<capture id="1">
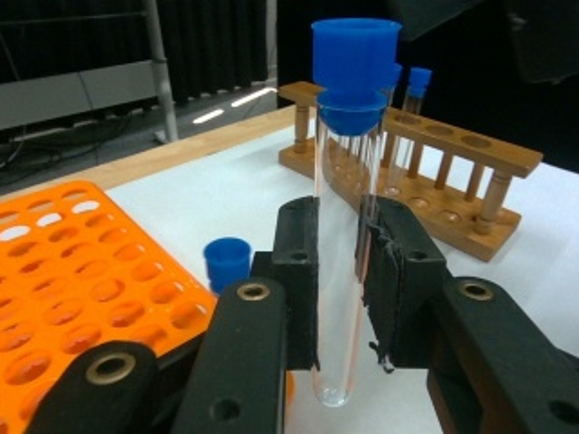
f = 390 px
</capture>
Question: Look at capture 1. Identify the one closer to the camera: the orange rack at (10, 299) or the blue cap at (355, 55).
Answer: The blue cap.

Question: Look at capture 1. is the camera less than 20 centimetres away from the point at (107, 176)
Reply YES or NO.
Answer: NO.

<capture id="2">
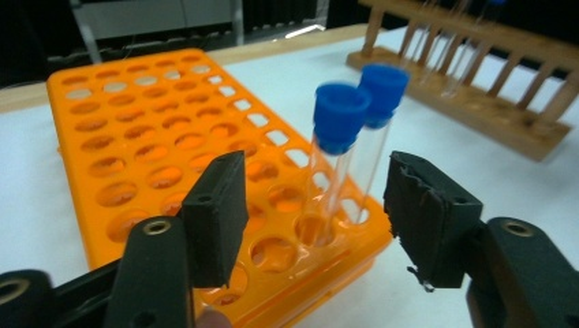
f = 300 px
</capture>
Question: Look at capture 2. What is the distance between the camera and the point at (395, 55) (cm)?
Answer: Roughly 39.3 centimetres.

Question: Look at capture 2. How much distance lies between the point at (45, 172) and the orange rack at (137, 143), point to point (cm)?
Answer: Roughly 10.2 centimetres.

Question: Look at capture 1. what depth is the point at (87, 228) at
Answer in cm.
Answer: Roughly 26.0 centimetres.

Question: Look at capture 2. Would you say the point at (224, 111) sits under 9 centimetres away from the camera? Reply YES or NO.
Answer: NO.

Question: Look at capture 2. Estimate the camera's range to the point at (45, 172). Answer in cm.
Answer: Roughly 21.5 centimetres.

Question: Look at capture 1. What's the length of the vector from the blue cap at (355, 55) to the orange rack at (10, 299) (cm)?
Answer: Roughly 22.8 centimetres.

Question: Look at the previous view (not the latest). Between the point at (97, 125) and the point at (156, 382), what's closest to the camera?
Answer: The point at (156, 382).

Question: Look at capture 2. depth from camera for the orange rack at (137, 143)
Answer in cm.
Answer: Roughly 17.1 centimetres.

